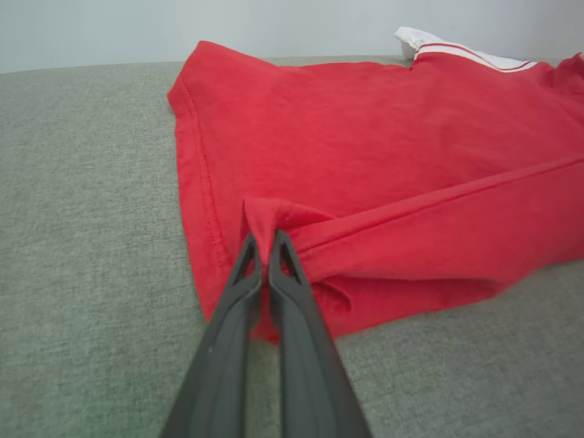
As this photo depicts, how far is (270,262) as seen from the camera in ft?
0.290

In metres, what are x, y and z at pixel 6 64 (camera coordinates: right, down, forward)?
(-0.382, -0.209, 0.344)

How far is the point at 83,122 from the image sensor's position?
18.6 cm

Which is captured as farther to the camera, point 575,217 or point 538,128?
point 538,128

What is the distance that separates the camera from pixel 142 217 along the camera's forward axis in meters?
0.141

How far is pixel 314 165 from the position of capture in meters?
0.175

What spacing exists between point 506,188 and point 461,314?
0.198ft

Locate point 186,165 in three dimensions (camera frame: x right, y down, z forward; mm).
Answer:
(-60, -30, 165)

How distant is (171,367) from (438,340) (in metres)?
0.106

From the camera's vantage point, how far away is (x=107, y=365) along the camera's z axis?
0.335 feet

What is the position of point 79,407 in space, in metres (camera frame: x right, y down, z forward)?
(-0.072, 0.064, 0.094)

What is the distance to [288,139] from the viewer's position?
0.609 ft

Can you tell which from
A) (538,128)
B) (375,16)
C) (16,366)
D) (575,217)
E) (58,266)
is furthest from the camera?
(375,16)

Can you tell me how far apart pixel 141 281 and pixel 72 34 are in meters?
0.420

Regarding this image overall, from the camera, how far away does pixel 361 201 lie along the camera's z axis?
6.35 inches

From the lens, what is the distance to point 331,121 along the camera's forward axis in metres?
0.207

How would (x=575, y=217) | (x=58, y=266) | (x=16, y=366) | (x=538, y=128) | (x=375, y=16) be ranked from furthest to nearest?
(x=375, y=16)
(x=538, y=128)
(x=575, y=217)
(x=58, y=266)
(x=16, y=366)

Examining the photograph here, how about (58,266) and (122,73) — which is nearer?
(58,266)

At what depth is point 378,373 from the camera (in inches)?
4.65

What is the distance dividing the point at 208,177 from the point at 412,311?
11.7cm

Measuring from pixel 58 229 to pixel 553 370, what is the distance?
0.745ft

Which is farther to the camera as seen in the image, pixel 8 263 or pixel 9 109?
pixel 9 109

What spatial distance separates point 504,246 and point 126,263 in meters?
0.163
